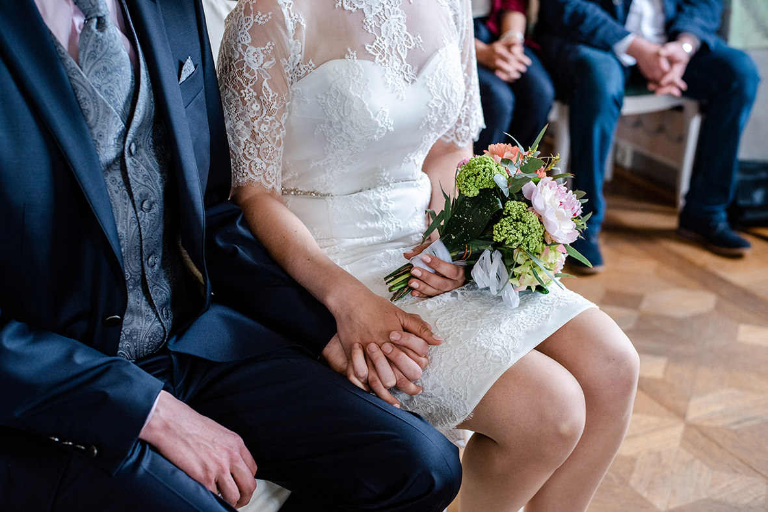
Q: The bridal bouquet at (x=504, y=223) is how far from the camera?
A) 1.6 m
B) 0.6 m
C) 1.1 m
D) 0.8 m
A: A
Q: Is the separation between the white ribbon on bouquet at (x=495, y=277) and the camera under 1 m?
A) No
B) Yes
A: A
Q: In this picture, how far from the camera is the surface at (x=16, y=134)?
A) 1.4 m
B) 5.6 m
C) 2.2 m
D) 3.5 m
A: A
